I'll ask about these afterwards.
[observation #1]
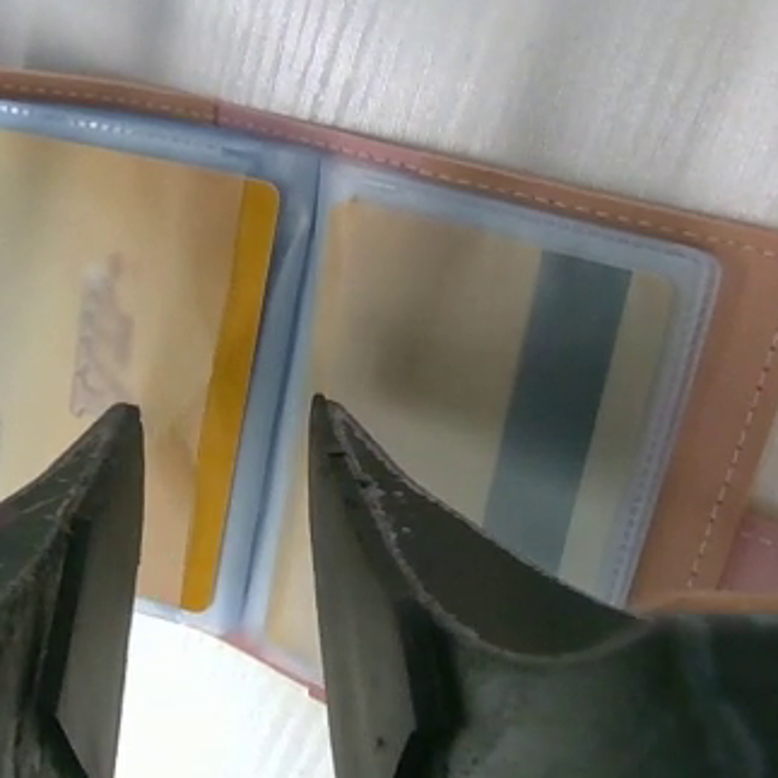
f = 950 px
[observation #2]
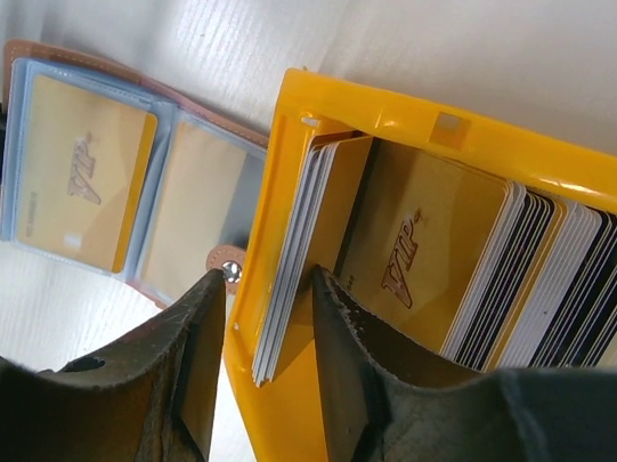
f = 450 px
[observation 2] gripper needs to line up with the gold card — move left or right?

Left

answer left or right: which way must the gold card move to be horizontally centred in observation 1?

Right

